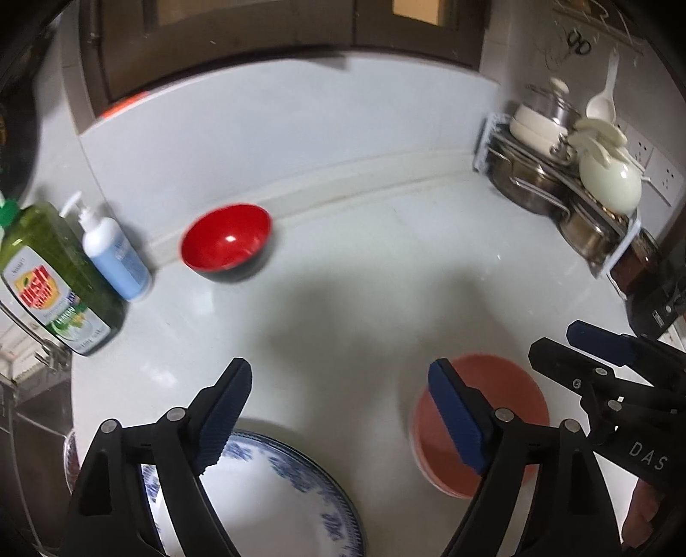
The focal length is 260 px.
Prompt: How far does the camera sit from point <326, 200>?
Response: About 41.8 centimeters.

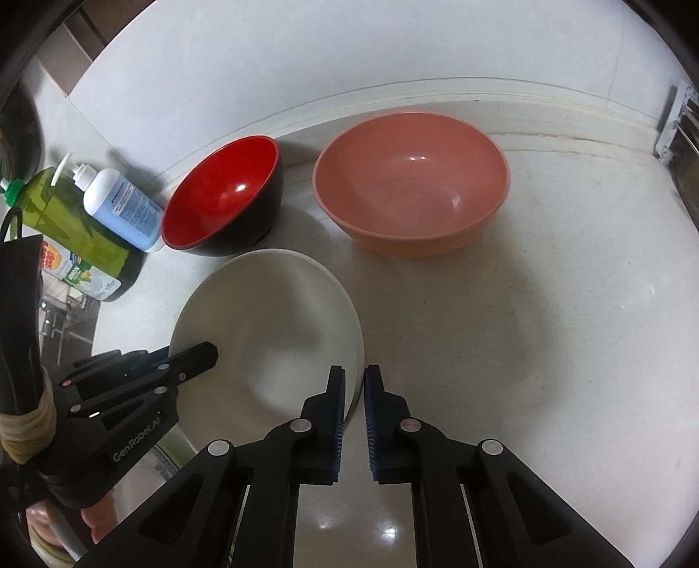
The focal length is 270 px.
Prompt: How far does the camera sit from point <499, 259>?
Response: About 16.7 centimeters.

